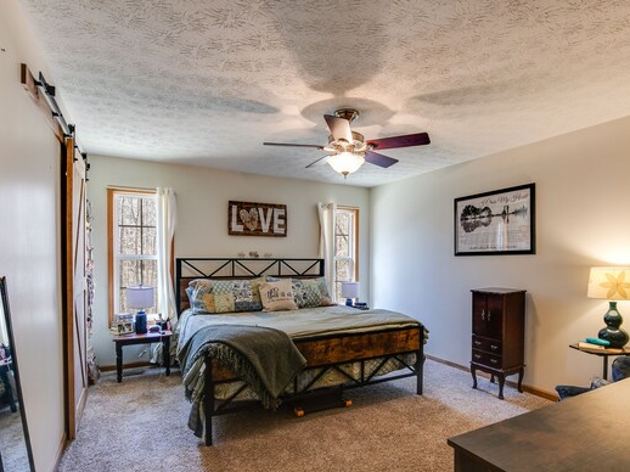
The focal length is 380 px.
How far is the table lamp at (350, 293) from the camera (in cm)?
559.8
